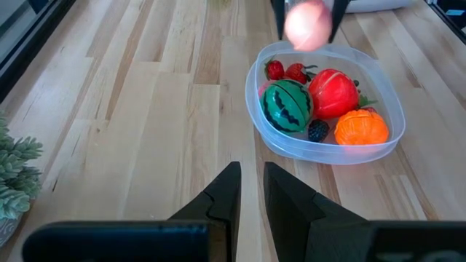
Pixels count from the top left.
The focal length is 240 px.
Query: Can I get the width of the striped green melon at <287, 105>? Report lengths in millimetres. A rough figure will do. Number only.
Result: 49
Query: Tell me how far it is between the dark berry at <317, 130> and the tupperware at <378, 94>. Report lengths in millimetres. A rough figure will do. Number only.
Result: 148
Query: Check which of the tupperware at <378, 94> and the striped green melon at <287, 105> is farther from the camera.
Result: tupperware
